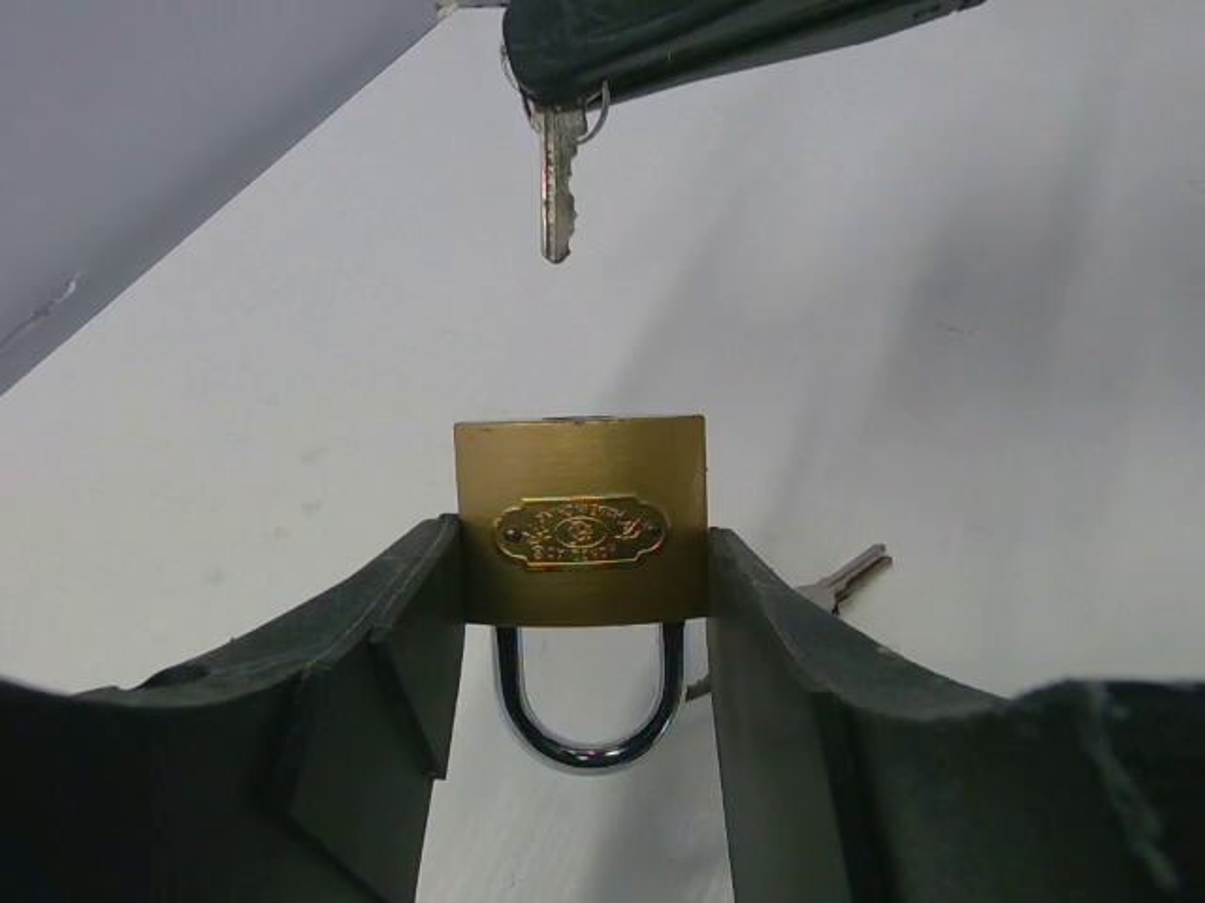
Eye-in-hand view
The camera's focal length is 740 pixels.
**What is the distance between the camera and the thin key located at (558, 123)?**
approx. 0.126 metres

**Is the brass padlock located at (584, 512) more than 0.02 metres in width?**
yes

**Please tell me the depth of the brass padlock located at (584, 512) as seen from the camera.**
approx. 0.137 metres

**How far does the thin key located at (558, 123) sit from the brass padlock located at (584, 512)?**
approx. 0.069 metres

